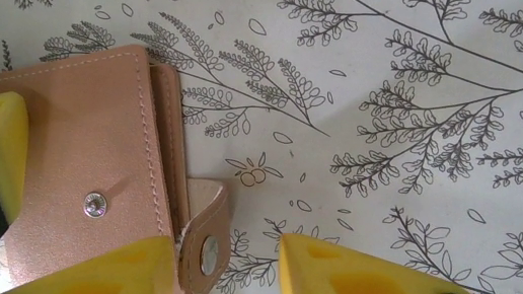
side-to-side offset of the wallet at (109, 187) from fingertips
Left by 4.0 cm.

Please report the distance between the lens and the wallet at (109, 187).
Approx. 13.9 cm.

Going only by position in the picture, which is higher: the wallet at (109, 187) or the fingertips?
The wallet at (109, 187).

